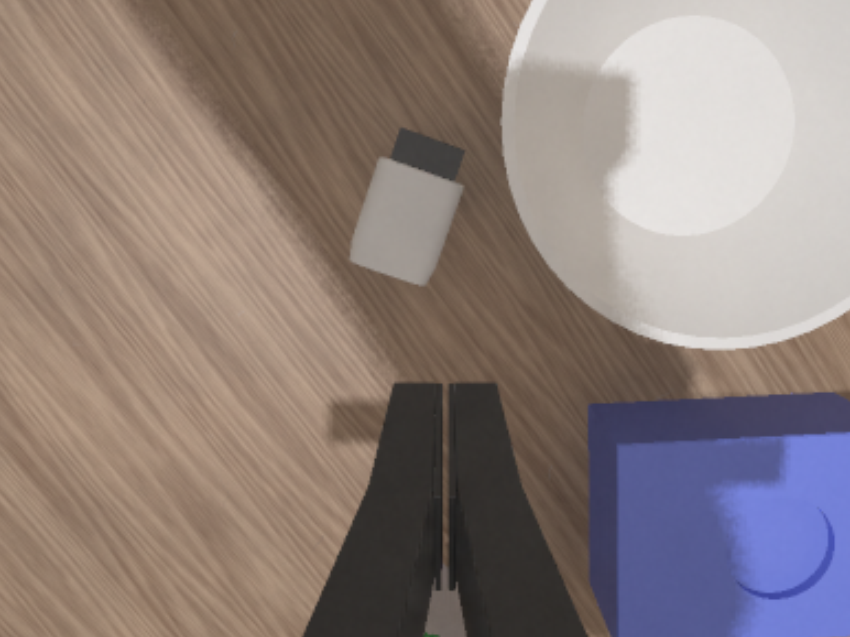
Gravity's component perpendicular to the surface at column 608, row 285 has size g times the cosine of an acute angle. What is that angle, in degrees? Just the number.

52

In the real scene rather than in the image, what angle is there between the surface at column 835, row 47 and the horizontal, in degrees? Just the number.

51

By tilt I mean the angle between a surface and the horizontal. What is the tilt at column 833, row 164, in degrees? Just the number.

50

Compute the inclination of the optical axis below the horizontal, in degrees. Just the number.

77

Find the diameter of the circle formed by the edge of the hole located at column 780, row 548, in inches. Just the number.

1.3

